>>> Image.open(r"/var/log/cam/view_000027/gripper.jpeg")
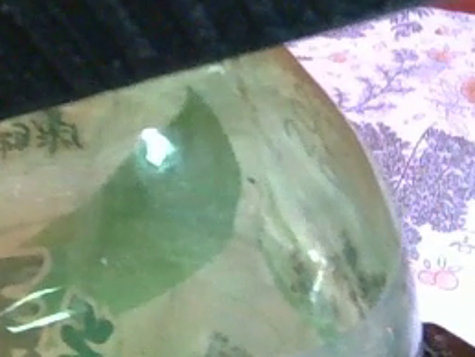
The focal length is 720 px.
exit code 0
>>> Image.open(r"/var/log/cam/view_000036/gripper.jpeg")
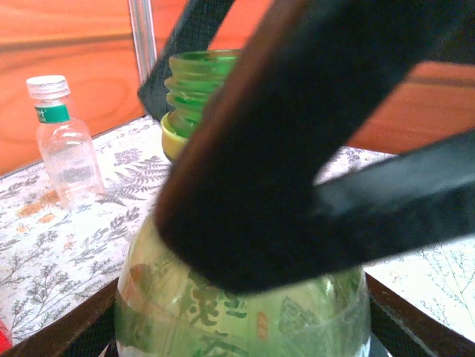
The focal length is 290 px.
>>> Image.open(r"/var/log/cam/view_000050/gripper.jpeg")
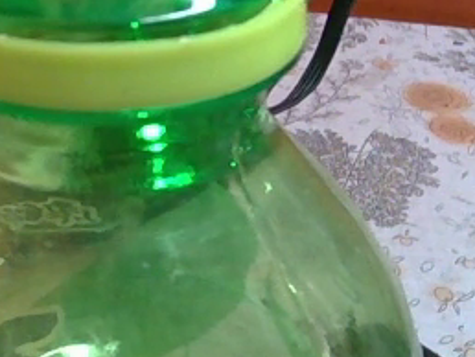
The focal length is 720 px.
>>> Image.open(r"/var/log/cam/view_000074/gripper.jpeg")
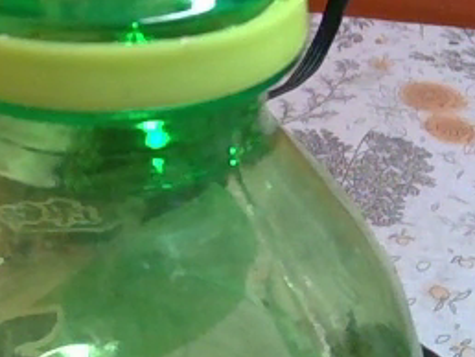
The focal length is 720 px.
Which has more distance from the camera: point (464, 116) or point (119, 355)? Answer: Of point (119, 355) and point (464, 116), the camera is farther from point (464, 116).
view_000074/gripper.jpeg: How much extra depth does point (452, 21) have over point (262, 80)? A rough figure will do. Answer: From the viewpoint, point (452, 21) is farther than point (262, 80) by approximately 56 cm.
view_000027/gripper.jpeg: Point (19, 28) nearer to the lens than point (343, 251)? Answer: yes
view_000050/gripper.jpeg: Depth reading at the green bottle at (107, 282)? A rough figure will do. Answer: The range from the camera to the green bottle at (107, 282) is 7 cm.
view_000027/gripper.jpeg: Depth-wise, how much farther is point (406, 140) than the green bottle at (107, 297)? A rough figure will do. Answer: Relative to the green bottle at (107, 297), point (406, 140) is further back by 35 cm.
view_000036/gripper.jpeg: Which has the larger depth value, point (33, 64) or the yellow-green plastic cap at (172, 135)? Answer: Comparing point (33, 64) with the yellow-green plastic cap at (172, 135), the object at greater depth is point (33, 64).
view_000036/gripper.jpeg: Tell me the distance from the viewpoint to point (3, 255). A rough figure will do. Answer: Looking through the camera, point (3, 255) is about 31 cm away.
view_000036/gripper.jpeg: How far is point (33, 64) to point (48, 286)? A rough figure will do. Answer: Taking depth into account, point (33, 64) and point (48, 286) are 43 cm apart.
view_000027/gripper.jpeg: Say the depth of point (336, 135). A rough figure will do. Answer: The camera is separated from point (336, 135) by 8 cm.
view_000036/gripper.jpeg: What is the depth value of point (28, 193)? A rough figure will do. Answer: The distance between the camera and point (28, 193) comes out to 42 cm.
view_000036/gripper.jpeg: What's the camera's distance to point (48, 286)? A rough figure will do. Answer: Point (48, 286) has a depth from the camera of 27 cm.
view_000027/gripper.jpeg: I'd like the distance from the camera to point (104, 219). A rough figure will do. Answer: The distance between the camera and point (104, 219) comes out to 6 cm.
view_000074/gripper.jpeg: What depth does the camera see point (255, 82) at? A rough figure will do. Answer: The scene depth at point (255, 82) is 7 cm.
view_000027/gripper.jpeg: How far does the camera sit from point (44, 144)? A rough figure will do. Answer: Point (44, 144) lies at roughly 6 cm from the camera.
